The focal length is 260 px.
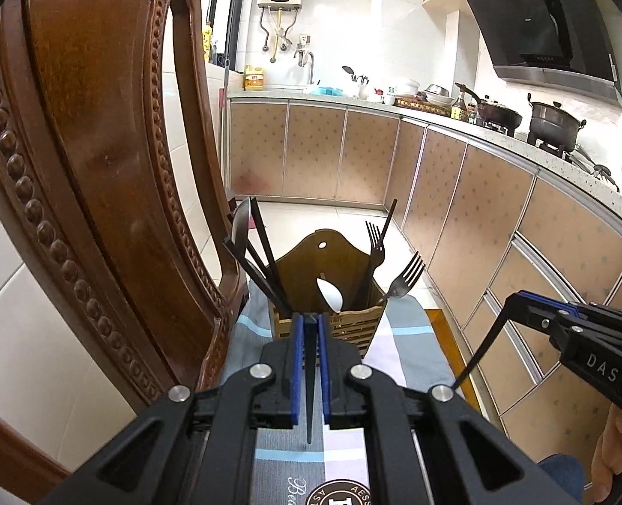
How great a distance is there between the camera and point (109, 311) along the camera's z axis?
0.130 m

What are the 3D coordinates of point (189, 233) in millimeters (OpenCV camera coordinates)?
(-126, -20, 252)

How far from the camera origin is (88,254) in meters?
0.116

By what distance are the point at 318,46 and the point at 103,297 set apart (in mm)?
2215

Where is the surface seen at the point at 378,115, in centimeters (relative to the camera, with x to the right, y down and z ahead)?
(44.7, -89.9, 153.0)

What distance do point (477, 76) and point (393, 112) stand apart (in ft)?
2.528

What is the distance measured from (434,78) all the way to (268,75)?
1.293 meters

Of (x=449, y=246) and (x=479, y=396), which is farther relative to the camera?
(x=449, y=246)

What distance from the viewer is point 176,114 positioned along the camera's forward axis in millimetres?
773

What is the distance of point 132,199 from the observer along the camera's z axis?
165mm

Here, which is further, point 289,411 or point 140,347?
point 140,347

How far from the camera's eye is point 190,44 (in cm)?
21.9

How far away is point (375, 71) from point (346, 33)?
0.466 meters

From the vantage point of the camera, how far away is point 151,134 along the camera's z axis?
180 millimetres

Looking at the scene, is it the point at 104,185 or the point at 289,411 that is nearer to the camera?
the point at 289,411

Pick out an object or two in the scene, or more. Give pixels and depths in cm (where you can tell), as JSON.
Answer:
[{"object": "black chopstick", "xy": [309, 410]}, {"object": "white spoon", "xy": [330, 294], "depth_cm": 28.2}, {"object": "slatted wooden utensil holder", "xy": [354, 328], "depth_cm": 32.6}]

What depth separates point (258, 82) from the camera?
5.711 ft

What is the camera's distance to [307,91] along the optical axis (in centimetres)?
154.9
